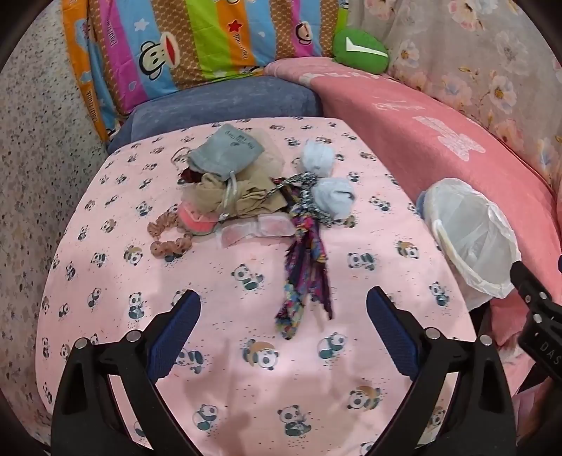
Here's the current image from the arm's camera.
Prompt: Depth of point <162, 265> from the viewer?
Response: 24.6 centimeters

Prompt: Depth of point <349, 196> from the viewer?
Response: 27.0 centimeters

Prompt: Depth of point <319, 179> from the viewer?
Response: 29.6 centimeters

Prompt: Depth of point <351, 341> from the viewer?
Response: 19.4 centimeters

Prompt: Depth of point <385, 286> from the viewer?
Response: 23.4 centimeters

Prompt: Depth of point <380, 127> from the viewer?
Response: 53.4 centimeters

